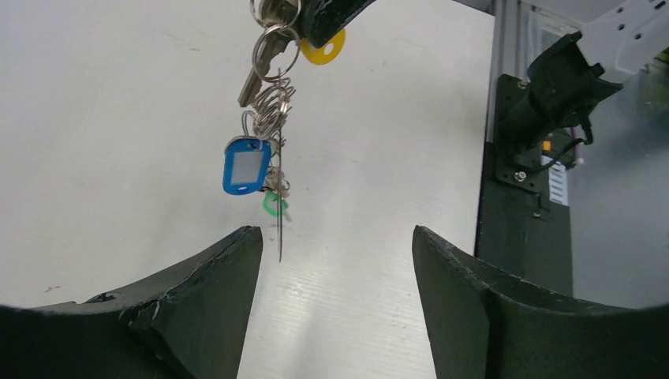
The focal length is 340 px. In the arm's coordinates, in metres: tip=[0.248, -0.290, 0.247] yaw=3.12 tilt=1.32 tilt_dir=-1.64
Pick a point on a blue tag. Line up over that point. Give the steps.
Blue tag: at (247, 166)
Going straight down, the gripper lands at: (294, 302)
Offset right in the image ≈ -0.043 m
Offset up in the image ≈ 0.040 m
Image right, in the arm's axes = (cos(yaw), sin(yaw)) = (cos(3.12), sin(3.12)) = (-1.000, 0.022)
Image up, in the arm's axes = (-sin(yaw), cos(yaw)) = (-0.022, -1.000)
Move = offset right · image right + offset up · image up = -0.043 · (-1.000, 0.022) + 0.040 · (-0.022, -1.000) = (0.042, -0.041) m
Goal = tip + move = (0.248, -0.290) + (0.042, -0.041) = (0.290, -0.331) m
Distance to move = √(0.042² + (-0.041)²) = 0.059 m
Already lined up (within 0.02 m)? 0.059 ≥ 0.02, so no
